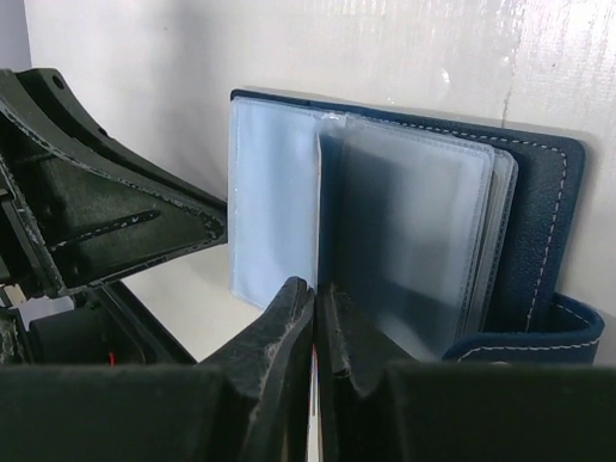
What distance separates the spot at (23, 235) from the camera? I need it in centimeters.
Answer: 20 cm
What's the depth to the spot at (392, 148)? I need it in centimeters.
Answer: 15 cm
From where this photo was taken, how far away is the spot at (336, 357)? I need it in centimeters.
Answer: 8 cm
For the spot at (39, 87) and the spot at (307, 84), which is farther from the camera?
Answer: the spot at (39, 87)
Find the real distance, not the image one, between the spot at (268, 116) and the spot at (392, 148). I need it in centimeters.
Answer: 6 cm
